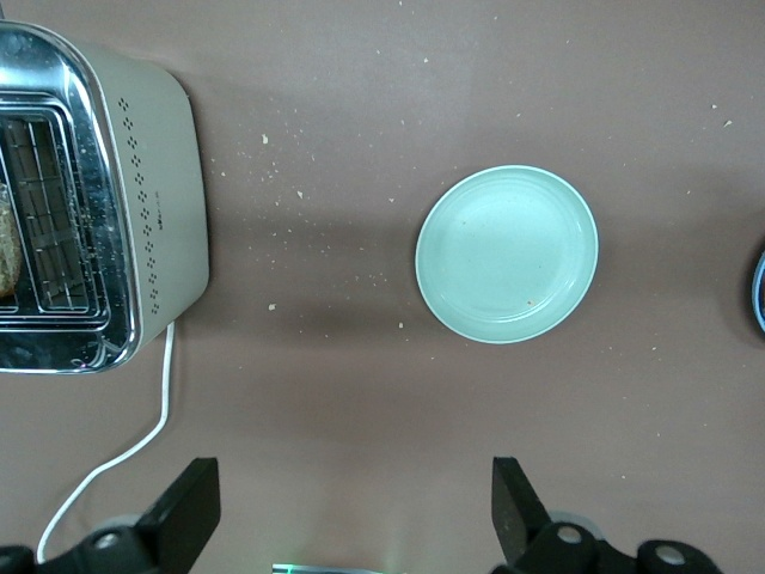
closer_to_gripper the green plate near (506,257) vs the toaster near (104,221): toaster
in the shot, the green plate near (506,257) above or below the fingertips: above
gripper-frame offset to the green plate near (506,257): right by 14.4 cm, up by 6.9 cm, forward by 36.5 cm
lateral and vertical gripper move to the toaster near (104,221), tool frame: left by 18.8 cm, up by 9.7 cm
